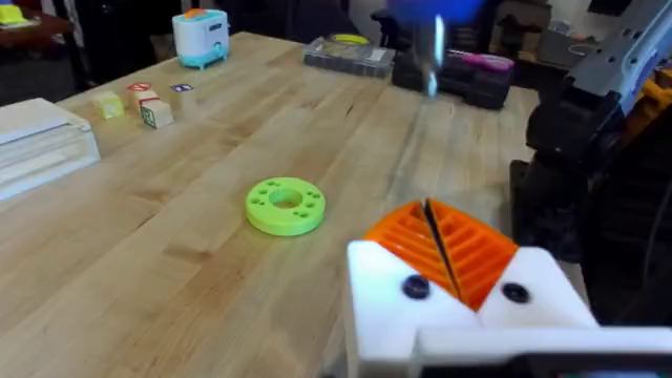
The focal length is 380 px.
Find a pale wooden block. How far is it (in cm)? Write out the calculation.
Position in the image: (154, 110)
Endpoints: (143, 118), (170, 109)
Size in pixels = √((170 − 143)² + (118 − 109)²) = 28 px
Real size ≈ 4.1 cm
Depth = focal length × real size ÷ size in pixels = 380 × 4.1 ÷ 28 = 55.6 cm
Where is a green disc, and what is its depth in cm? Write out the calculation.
Position in the image: (286, 203)
Endpoints: (246, 206), (324, 206)
Size in pixels = 324 − 246 = 78 px
Real size ≈ 8.6 cm
Depth = focal length × real size ÷ size in pixels = 380 × 8.6 ÷ 78 = 41.9 cm
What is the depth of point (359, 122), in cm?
65.2
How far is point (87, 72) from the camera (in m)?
2.474
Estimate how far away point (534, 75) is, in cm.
164.1
